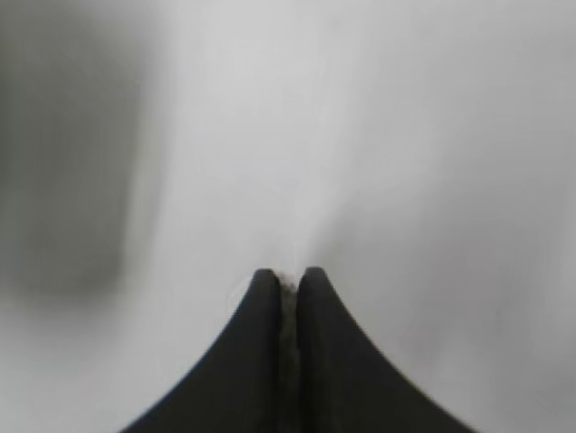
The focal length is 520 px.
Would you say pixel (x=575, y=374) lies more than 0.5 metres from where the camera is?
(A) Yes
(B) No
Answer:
B
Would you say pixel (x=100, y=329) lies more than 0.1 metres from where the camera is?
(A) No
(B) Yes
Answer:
B
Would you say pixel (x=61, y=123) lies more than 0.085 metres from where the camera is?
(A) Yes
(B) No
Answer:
A
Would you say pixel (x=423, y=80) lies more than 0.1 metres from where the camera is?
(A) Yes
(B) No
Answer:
A
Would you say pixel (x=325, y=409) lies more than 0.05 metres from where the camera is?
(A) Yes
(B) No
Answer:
A
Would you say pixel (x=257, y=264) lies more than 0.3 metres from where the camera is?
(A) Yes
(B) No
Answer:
B
